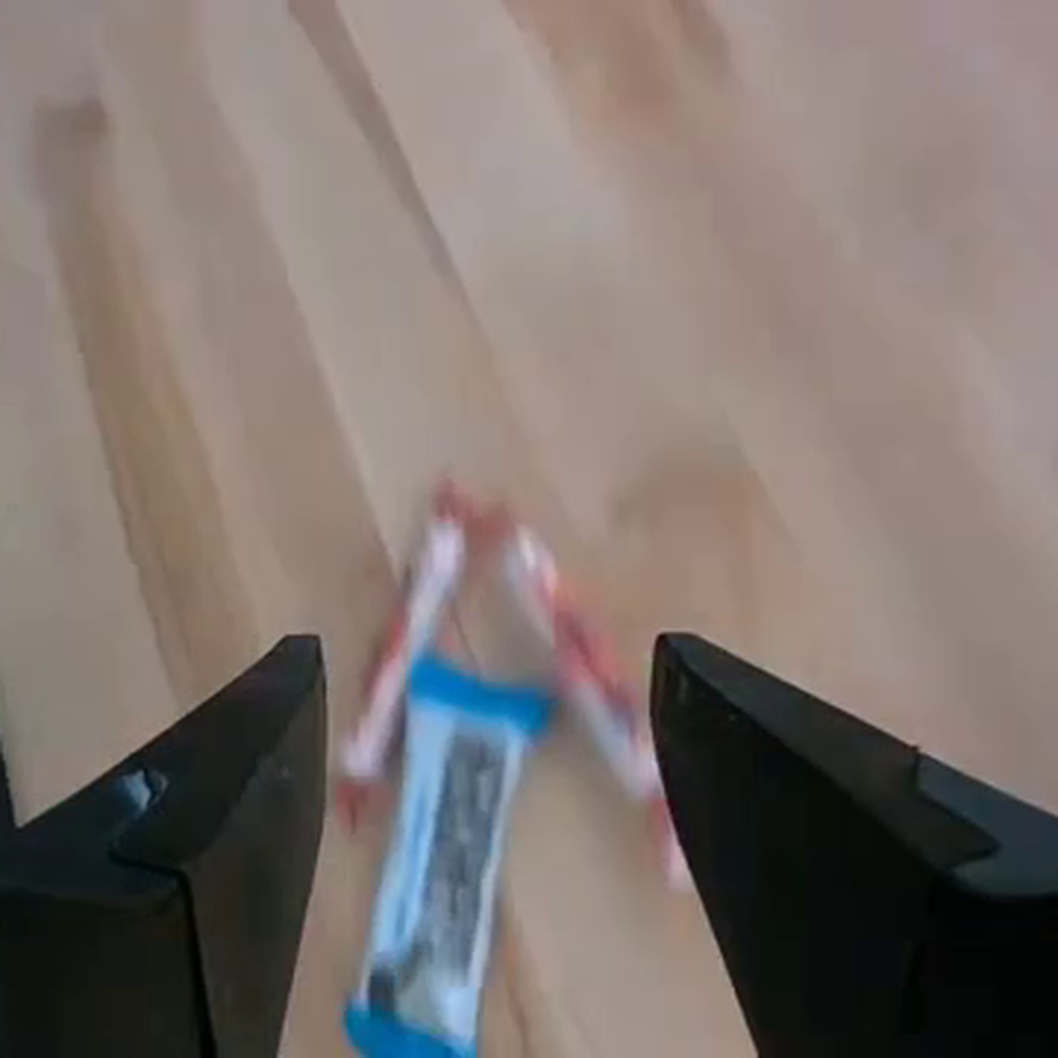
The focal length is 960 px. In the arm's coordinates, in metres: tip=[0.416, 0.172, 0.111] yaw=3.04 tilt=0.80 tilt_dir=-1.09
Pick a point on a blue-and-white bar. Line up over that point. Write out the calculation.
Blue-and-white bar: pixel (442, 839)
Where the gripper would land: (730, 739)
Offset right in the picture ≈ -0.060 m
Offset up in the picture ≈ -0.020 m
Picture right, in the arm's axes = (cos(yaw), sin(yaw)) = (cos(3.04), sin(3.04)) = (-0.995, 0.101)
Picture up, in the arm's axes = (-sin(yaw), cos(yaw)) = (-0.101, -0.995)
Move = offset right × picture right + offset up × picture up = -0.060 × (-0.995, 0.101) + (-0.020) × (-0.101, -0.995) = (0.062, 0.014) m
Goal = tip + move = (0.416, 0.172) + (0.062, 0.014) = (0.478, 0.186) m
Distance to move = √(0.062² + 0.014²) = 0.064 m
Lined up to begin with (within 0.02 m)? 0.064 ≥ 0.02, so no
